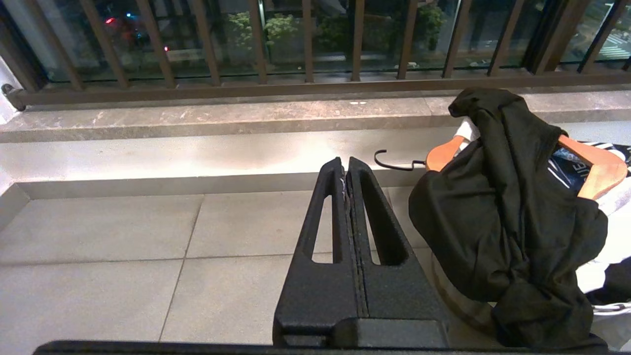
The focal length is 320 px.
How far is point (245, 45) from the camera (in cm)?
83.7
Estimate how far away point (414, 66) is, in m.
0.904
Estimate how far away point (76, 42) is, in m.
0.827
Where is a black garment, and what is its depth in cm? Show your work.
Pixel: (498, 212)
Edge pixels: (468, 145), (589, 332)
Apparent size = sqrt((589 - 468)^2 + (332 - 145)^2) = 223 px
Physical size: about 32.5 cm
Depth = focal length * physical size / apparent size = 320 * 32.5 / 223 = 46.6 cm
